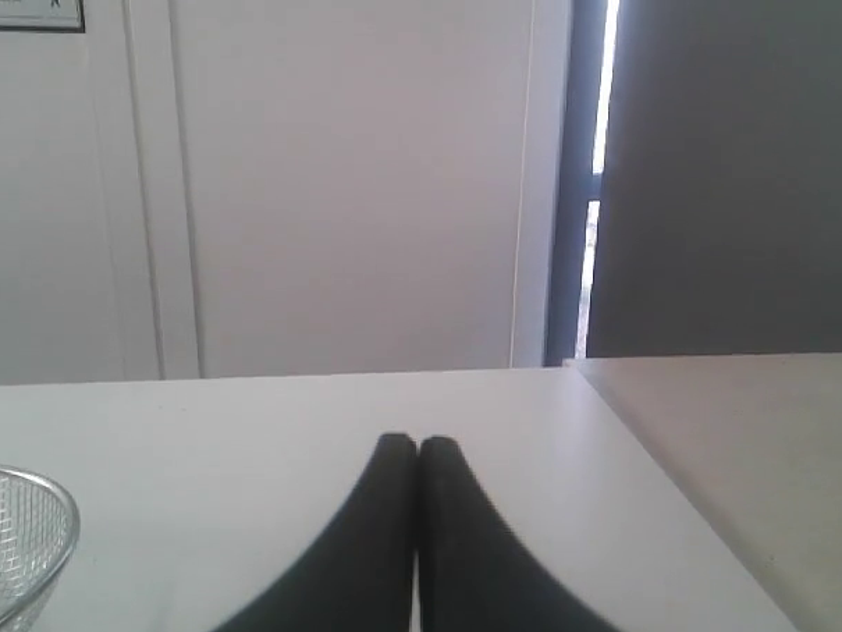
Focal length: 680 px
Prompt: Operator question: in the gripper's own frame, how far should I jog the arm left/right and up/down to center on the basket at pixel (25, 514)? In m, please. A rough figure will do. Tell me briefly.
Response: Go 0.25 m to the left and 0.21 m down.

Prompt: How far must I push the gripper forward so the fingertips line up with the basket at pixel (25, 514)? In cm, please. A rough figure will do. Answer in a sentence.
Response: In the pointing direction, the distance still to close between the jaws and the basket at pixel (25, 514) is 28 cm.

